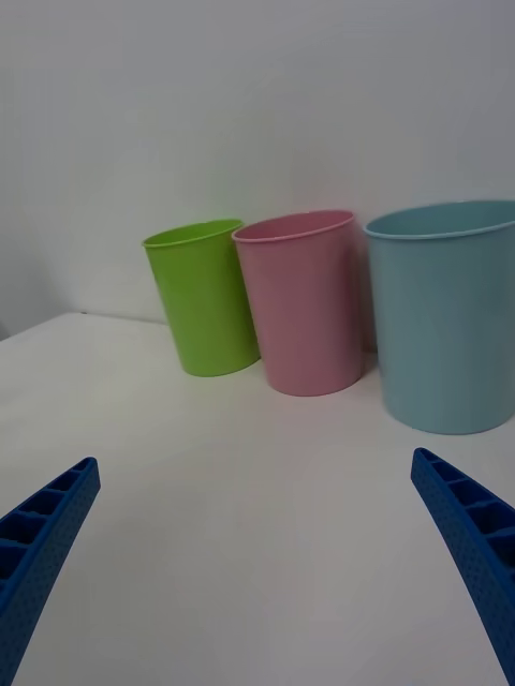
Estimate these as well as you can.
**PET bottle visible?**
No

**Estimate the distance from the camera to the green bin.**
62.5 centimetres

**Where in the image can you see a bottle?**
Not visible

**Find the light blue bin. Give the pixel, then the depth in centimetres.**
(445, 316), 40.5 centimetres

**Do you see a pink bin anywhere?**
Yes

